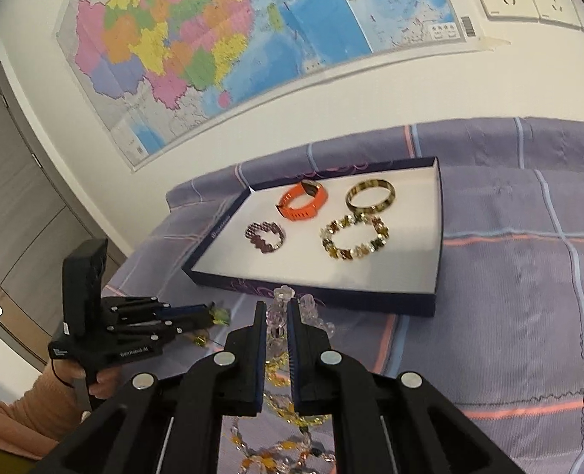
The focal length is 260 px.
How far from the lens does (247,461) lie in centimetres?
13.6

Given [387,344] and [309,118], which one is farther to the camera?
[309,118]

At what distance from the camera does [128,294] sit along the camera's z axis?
1.337ft

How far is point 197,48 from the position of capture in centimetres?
35.6

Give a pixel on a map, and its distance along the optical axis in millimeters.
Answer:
[231,35], 323 millimeters

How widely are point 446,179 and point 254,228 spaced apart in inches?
10.18

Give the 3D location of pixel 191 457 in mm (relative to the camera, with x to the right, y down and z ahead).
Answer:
(-20, 45, 36)

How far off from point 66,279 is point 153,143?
56.1 cm

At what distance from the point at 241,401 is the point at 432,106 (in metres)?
0.387

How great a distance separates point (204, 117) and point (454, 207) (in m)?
0.473

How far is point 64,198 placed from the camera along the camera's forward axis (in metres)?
1.030

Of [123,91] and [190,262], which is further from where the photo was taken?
[123,91]

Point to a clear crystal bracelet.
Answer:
[282,307]

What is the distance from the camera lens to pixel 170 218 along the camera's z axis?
1.906ft

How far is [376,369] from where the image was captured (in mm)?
161

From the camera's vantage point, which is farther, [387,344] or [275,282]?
[275,282]

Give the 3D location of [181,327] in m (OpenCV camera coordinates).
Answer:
(-0.109, 0.090, 0.233)

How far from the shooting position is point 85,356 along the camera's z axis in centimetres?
15.8

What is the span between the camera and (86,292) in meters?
0.166
